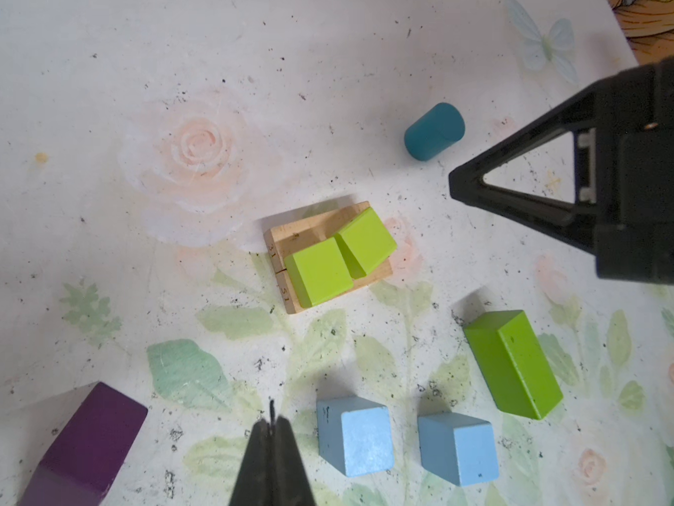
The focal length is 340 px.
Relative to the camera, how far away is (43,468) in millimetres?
114

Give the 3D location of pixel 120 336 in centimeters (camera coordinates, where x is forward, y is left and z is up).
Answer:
(16.0, 11.4, -4.1)

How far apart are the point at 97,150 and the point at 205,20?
11.8 centimetres

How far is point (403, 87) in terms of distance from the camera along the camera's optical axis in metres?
0.297

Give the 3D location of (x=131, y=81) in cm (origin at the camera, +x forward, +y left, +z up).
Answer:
(18.7, 12.7, 9.9)

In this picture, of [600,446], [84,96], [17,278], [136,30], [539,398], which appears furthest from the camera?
[600,446]

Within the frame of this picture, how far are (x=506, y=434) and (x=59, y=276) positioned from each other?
1.014 feet

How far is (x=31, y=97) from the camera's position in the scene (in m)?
0.159

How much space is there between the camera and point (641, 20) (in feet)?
1.834

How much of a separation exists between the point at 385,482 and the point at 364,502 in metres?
0.017

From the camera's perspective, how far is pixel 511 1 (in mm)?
401

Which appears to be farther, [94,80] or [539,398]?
[539,398]

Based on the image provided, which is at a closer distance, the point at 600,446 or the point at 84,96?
the point at 84,96

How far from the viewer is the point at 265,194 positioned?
0.710 feet

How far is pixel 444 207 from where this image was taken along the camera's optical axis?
11.42 inches

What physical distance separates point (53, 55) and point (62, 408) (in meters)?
0.184

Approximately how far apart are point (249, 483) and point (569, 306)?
34.1 centimetres

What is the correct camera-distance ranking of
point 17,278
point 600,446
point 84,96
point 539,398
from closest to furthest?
point 17,278 < point 84,96 < point 539,398 < point 600,446

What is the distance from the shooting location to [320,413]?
0.200 m

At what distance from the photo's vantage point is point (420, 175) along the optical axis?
11.22 inches

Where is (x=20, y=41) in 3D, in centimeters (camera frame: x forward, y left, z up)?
(16.1, 18.0, 11.4)

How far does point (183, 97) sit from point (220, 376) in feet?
0.536

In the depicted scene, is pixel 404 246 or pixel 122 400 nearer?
pixel 122 400
